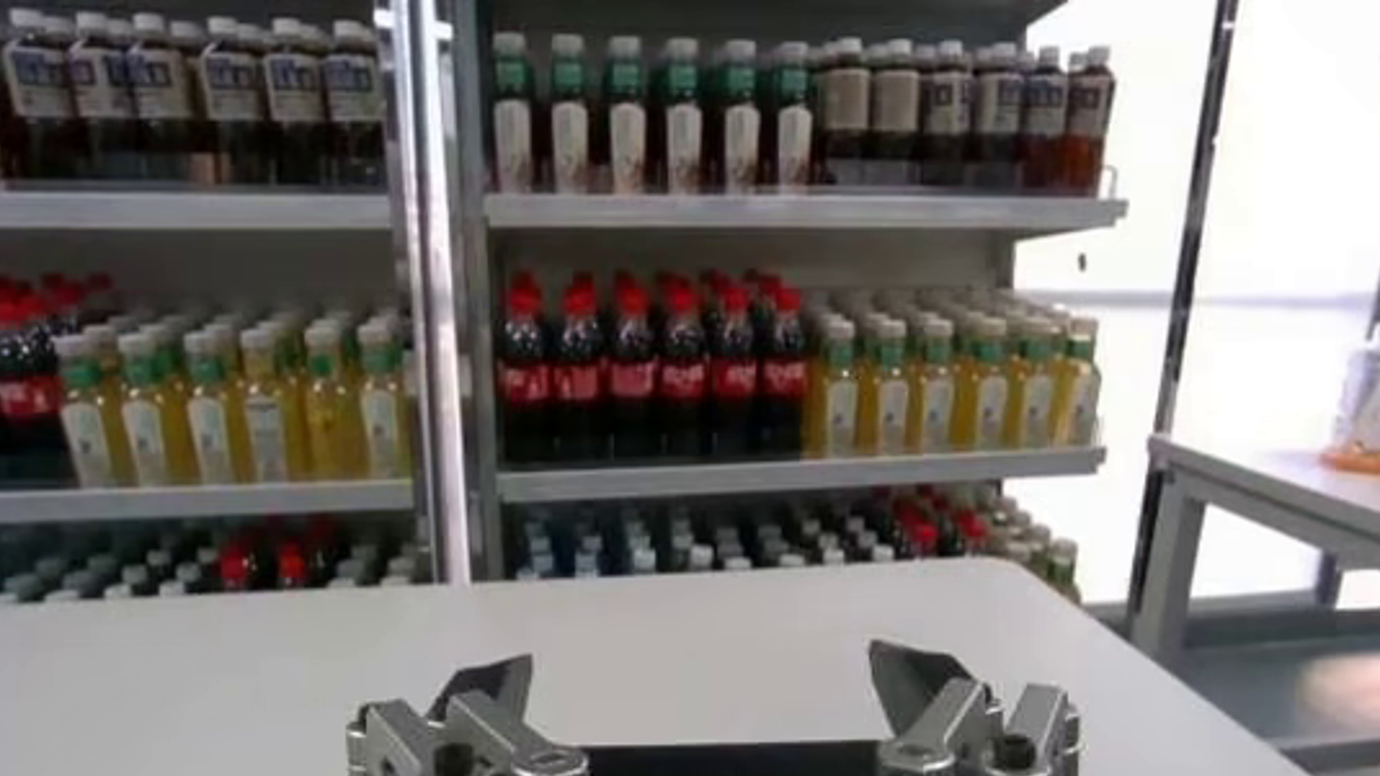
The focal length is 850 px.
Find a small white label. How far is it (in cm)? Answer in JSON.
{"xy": [568, 117], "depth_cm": 108.4}
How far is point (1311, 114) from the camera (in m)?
1.797
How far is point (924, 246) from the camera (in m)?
1.517
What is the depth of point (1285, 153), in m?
1.810
